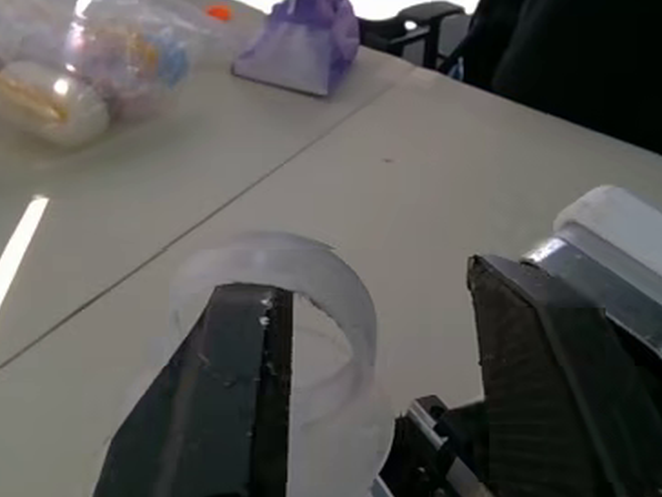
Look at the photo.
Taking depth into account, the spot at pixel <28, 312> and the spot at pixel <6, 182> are 13.3 centimeters apart.
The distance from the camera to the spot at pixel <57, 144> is 53.0 centimeters.
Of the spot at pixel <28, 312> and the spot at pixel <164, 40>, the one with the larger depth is the spot at pixel <164, 40>.
